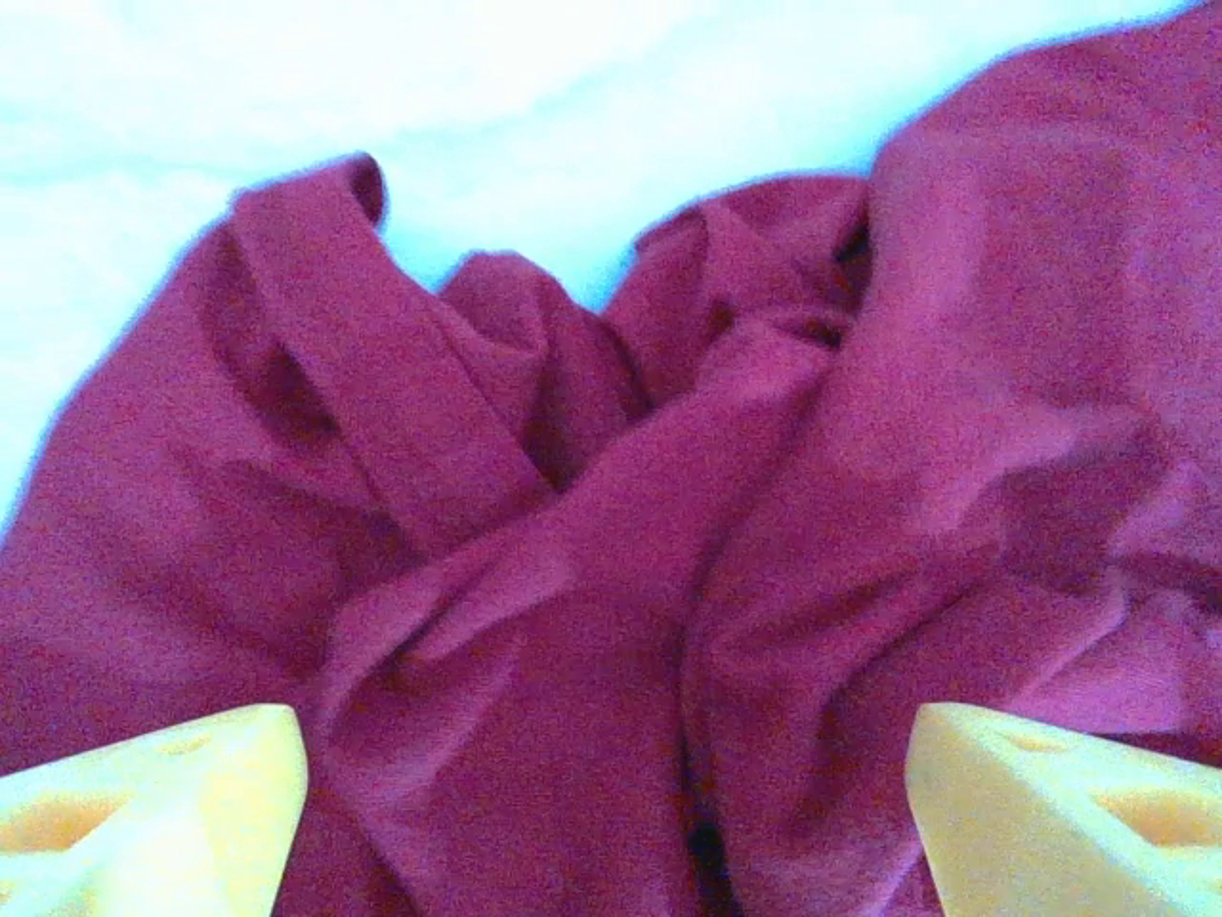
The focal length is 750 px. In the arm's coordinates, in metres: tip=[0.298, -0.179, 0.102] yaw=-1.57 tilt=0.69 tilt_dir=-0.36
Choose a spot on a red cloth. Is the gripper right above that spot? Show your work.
Red cloth: pixel (592, 587)
Where the gripper would land: (537, 701)
Offset right in the image ~ 0.008 m
Offset up in the image ~ 0.020 m
Image right, in the arm's axes = (cos(yaw), sin(yaw)) = (cos(-1.57), sin(-1.57)) = (0.001, -1.000)
Image up, in the arm's axes = (-sin(yaw), cos(yaw)) = (1.000, 0.001)
Move = offset right * image right + offset up * image up = 0.008 * (0.001, -1.000) + 0.020 * (1.000, 0.001) = (0.020, -0.008) m
Target = tip + move = (0.298, -0.179) + (0.020, -0.008) = (0.318, -0.187) m
Distance to move = sqrt(0.020**2 + (-0.008)**2) = 0.022 m
Lined up (within 0.02 m)? 0.022 >= 0.02, so no
